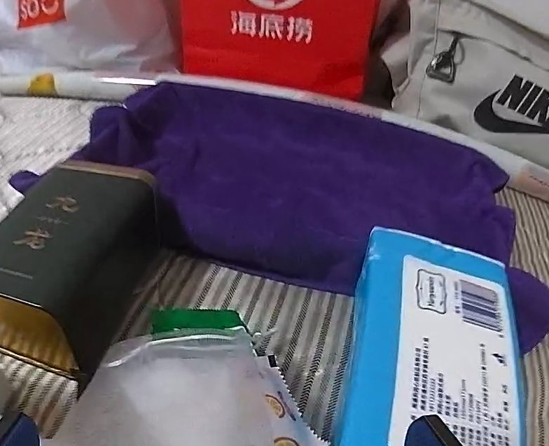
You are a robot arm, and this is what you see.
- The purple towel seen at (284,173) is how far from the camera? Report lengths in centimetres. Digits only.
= 37
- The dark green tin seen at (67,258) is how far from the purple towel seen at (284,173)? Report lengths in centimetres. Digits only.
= 22
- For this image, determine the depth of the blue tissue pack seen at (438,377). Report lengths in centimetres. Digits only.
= 17
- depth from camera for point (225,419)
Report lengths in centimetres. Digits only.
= 14
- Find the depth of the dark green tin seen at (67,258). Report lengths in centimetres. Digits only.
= 19
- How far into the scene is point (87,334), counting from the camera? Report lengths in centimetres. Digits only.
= 20
